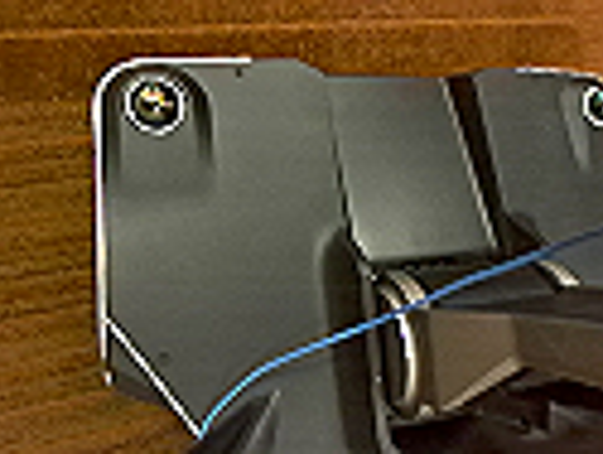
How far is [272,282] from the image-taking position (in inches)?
16.05

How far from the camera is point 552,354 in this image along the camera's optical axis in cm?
22.8

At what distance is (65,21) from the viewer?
69.5 cm

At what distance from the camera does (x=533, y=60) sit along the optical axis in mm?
879

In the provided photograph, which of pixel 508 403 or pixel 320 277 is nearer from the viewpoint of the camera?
pixel 508 403

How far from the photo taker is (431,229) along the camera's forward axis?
0.487 metres

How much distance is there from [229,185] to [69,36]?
0.460m

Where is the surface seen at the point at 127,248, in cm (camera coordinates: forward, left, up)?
(39.7, 15.0, -1.9)

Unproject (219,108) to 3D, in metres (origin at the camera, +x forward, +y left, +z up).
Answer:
(0.437, 0.079, 0.116)

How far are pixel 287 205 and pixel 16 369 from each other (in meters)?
0.477

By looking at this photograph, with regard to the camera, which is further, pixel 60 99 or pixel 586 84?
pixel 60 99

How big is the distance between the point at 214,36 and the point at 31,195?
36.9 cm

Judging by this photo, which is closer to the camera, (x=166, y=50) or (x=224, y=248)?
(x=224, y=248)

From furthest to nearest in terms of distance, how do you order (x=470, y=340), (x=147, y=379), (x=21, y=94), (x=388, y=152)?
1. (x=21, y=94)
2. (x=388, y=152)
3. (x=147, y=379)
4. (x=470, y=340)

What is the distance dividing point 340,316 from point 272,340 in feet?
0.212

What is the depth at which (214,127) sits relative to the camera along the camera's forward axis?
1.418ft

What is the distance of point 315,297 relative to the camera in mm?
407

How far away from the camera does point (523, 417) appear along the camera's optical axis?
31.5 cm

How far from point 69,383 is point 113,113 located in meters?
0.426

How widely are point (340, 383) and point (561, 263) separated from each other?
0.996 ft

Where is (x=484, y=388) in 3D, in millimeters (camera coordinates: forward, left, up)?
(280, -121, -107)

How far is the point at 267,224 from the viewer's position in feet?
1.380

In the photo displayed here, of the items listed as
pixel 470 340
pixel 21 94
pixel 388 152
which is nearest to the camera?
pixel 470 340
